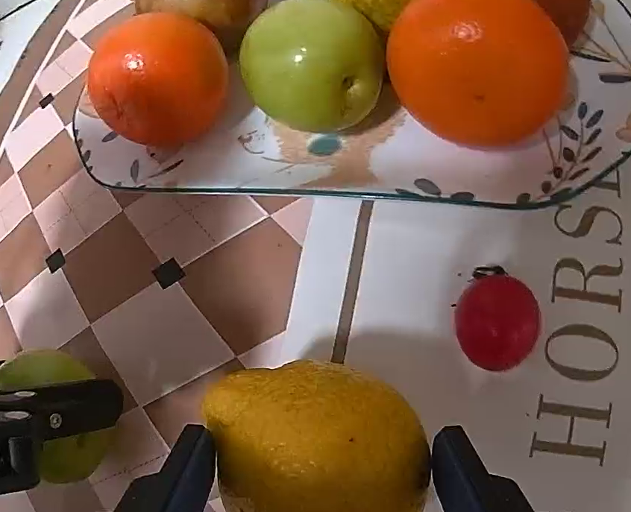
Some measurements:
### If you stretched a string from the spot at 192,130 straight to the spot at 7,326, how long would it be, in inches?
About 6.4 inches, straight-line.

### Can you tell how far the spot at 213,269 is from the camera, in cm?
The spot at 213,269 sits about 19.4 centimetres away.

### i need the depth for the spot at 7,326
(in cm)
That's 22.7 centimetres.

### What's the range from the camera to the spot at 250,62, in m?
The camera is 0.159 metres from the spot at 250,62.

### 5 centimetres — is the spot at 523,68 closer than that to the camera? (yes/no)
no

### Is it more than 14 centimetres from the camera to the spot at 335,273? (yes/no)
yes

